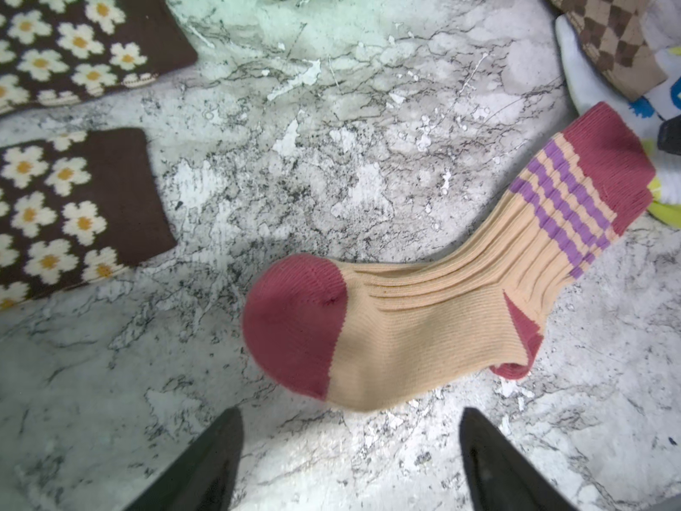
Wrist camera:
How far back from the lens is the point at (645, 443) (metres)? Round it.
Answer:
0.20 m
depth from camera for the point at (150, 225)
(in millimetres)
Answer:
154 mm
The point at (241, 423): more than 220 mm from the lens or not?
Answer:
Nope
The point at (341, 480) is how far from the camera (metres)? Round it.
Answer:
0.16 m
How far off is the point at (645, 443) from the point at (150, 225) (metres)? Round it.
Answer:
0.36 m
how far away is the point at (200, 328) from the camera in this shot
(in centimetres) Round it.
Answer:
15 cm
